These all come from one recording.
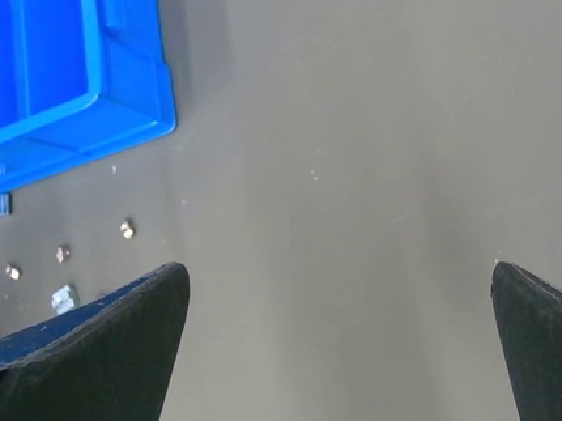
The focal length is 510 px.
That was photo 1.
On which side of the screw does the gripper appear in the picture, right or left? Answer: Right
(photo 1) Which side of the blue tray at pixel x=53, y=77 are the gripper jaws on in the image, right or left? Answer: Right
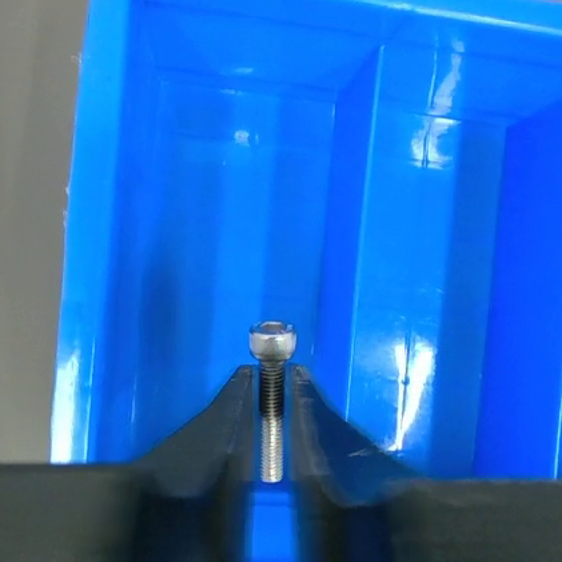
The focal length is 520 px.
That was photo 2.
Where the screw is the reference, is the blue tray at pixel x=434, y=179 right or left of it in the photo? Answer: Right
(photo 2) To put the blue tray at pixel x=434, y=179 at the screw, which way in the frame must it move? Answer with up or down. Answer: Down
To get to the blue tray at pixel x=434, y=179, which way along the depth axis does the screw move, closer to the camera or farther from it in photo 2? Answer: Farther
